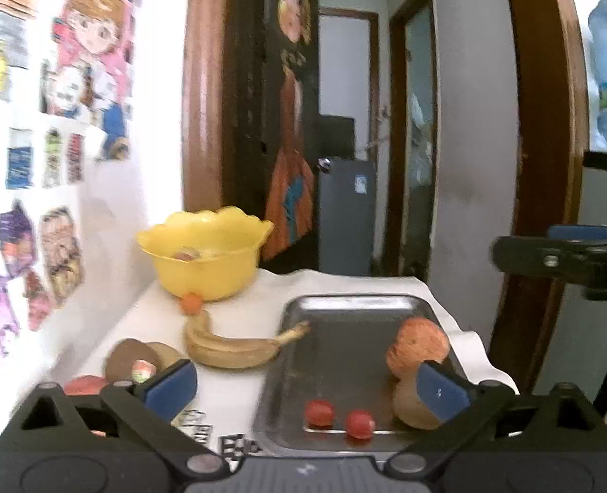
Q: Calculate the distance from the spot at [415, 152] to the spot at [280, 295]. I need it in centimeters.
A: Estimated: 216.1cm.
Q: The spot at [280, 295] — depth, in centimeters?
A: Its depth is about 55.7cm.
Q: Tell me how far it is between the spot at [405, 73] and the spot at [458, 97]. I need it in centimeters.
A: approx 107.1cm
